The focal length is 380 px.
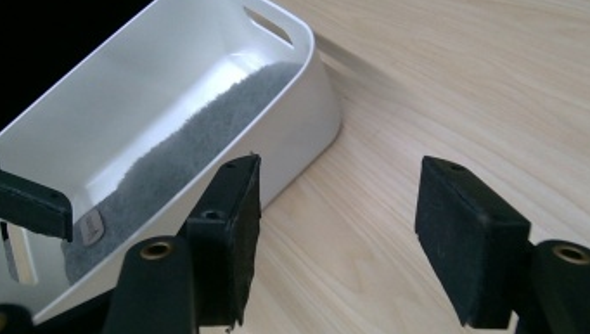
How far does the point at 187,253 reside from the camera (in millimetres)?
68

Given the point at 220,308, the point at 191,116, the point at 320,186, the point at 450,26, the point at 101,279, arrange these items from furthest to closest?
the point at 191,116 > the point at 450,26 > the point at 320,186 > the point at 101,279 > the point at 220,308

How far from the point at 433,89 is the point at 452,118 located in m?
0.033

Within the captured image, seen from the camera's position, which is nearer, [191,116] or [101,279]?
[101,279]

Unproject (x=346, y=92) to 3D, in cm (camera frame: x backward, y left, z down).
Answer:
(-33.6, -4.7, -6.7)

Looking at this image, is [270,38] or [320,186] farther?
[270,38]

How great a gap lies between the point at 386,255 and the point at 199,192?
0.131m

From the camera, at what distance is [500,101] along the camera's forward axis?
10.90 inches

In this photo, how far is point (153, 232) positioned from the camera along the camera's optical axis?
0.226 m

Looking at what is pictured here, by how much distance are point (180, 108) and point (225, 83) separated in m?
0.055

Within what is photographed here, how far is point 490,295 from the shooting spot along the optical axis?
7.2cm

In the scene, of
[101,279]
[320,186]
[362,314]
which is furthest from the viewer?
[320,186]

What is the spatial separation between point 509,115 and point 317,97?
142mm

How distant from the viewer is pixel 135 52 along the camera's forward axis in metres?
0.357

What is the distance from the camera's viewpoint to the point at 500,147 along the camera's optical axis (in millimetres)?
261

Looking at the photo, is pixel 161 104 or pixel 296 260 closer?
pixel 296 260

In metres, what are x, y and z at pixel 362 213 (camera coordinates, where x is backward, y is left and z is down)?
(-0.277, -0.050, 0.034)

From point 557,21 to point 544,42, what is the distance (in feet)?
0.078

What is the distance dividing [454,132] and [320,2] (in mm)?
223

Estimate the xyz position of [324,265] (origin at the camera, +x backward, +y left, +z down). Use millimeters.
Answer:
(-270, -21, 70)

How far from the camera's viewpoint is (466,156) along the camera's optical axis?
0.878 ft

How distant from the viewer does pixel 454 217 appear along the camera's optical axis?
81 mm

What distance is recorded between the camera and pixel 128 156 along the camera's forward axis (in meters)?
0.394
